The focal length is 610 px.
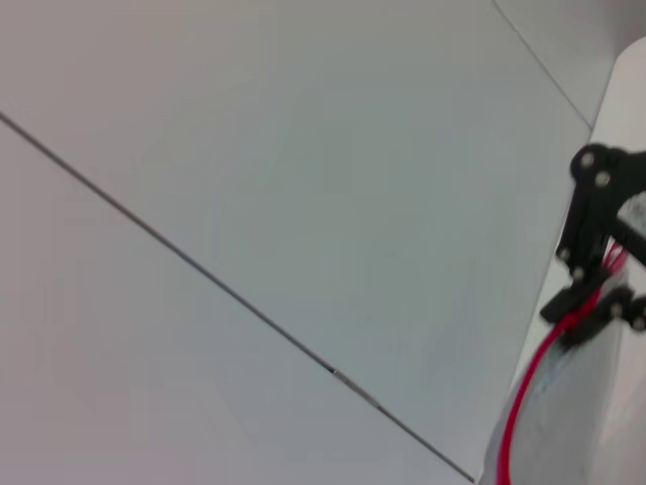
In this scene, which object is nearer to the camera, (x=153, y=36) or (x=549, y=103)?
(x=153, y=36)

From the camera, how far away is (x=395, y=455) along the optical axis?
436 mm

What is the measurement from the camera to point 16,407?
31.0 centimetres

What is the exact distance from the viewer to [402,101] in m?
0.473

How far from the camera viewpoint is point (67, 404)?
323mm

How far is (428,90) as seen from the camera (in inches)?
19.33

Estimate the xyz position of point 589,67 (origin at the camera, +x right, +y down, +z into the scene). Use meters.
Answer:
(0.273, -0.178, 0.620)

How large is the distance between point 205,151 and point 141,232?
65 millimetres

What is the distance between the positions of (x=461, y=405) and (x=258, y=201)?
227 millimetres

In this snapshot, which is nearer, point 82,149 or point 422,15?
point 82,149

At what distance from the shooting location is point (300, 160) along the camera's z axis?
416mm

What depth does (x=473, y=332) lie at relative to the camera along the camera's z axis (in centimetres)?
49.1

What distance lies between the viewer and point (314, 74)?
1.409 feet

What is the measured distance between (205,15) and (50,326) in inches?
8.19

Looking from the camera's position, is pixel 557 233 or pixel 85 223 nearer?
pixel 85 223

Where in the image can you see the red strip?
(515, 408)

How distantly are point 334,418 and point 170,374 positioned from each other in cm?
11.9

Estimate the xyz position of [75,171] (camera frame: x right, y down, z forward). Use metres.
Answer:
(-0.130, -0.040, 0.335)
